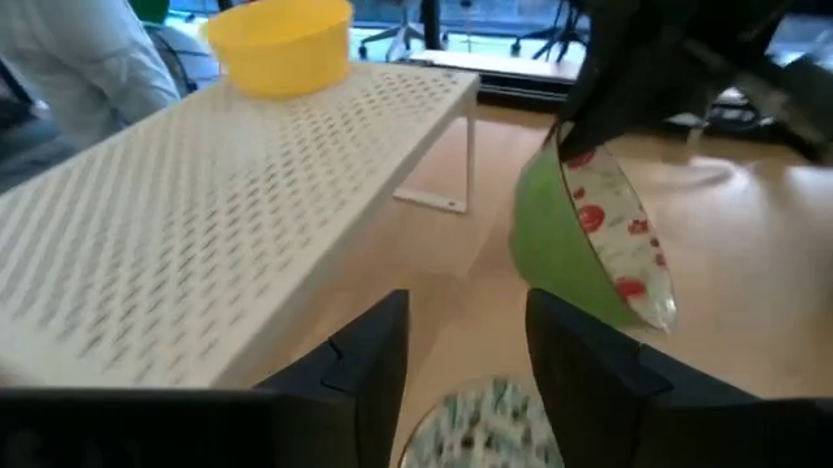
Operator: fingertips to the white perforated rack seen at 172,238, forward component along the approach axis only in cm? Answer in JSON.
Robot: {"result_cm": 10.6}
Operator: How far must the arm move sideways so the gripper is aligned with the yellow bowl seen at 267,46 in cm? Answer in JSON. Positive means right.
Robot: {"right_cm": -11.6}
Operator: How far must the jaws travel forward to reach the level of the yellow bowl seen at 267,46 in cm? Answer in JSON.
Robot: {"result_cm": 21.8}
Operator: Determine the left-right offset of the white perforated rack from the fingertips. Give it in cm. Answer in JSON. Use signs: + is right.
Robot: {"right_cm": -13.8}
